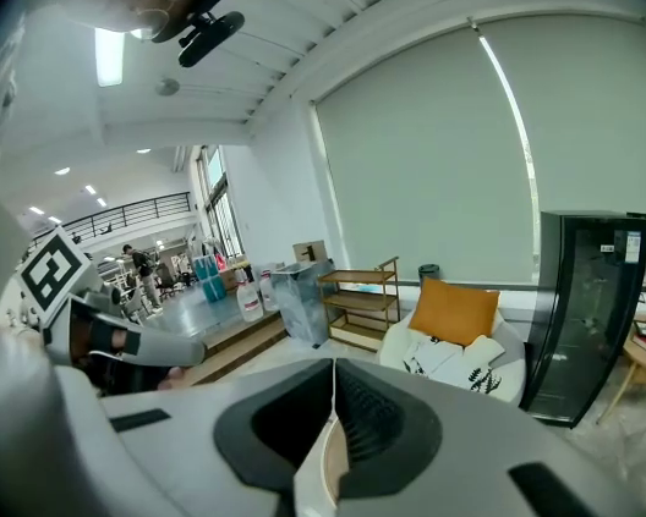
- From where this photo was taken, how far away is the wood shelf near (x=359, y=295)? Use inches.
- 66 inches, roughly.
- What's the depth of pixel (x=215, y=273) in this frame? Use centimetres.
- Maybe 336 centimetres.
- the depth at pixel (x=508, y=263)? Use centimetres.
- The camera is 96 centimetres from pixel (x=508, y=263).
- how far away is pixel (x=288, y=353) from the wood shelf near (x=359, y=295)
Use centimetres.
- Around 93 centimetres.
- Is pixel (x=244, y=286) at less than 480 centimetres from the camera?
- yes
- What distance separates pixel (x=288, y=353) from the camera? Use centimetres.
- About 171 centimetres.
